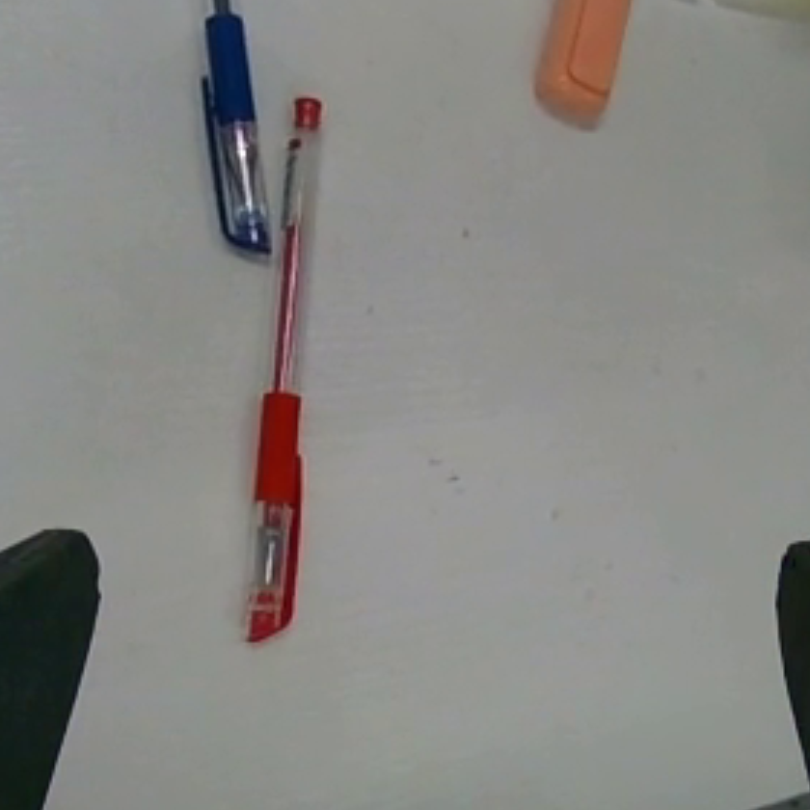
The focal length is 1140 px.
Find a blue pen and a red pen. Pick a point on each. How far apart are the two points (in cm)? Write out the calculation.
Blue pen: pixel (229, 108), depth: about 30.2 cm
Red pen: pixel (282, 418), depth: about 30.3 cm
Gap in the image plane: about 8.4 cm
Depth gap = 30.3 - 30.2 = 0.1 cm
Distance = sqrt(gap in the image plane^2 + depth gap^2) = sqrt(8.4^2 + 0.1^2) = 8.4 cm
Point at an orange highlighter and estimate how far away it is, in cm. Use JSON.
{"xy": [577, 76], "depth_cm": 34.4}
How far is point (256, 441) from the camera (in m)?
0.305
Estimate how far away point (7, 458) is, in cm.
27.7
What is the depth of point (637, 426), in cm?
35.9
